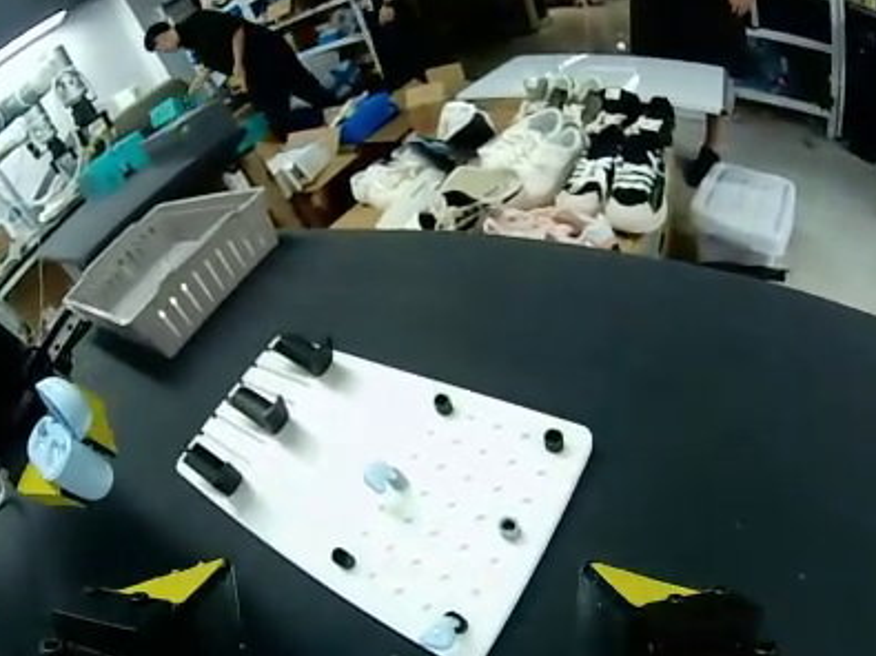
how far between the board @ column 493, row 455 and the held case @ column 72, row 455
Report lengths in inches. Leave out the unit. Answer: 9.1
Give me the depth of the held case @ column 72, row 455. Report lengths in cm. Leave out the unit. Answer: 16.4
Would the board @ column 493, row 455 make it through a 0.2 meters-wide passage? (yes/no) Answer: Yes
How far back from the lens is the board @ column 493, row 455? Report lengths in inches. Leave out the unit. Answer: 11.2
